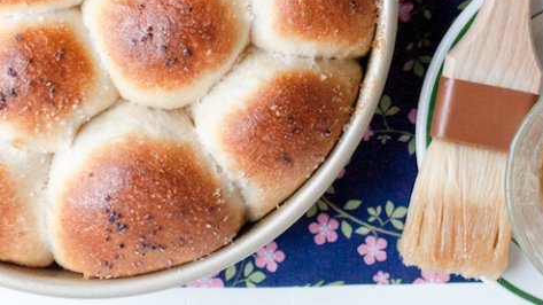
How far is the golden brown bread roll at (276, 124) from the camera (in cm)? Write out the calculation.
Edges: (228, 179), (353, 59)
Physical size ≈ 7.0 cm
Size in the image = √((353 − 228)² + (179 − 59)²) = 173 px
Focal length ≈ 1730 px
Distance from the camera = focal length × physical size / size in the image = 1730 × 7.0 / 173 = 70.0 cm
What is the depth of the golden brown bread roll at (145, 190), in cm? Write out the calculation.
Edges: (46, 204), (241, 204)
Physical size ≈ 7.8 cm
Size in the image = 241 − 46 = 195 px
Distance from the camera = focal length × physical size / size in the image = 1730 × 7.8 / 195 = 69.2 cm
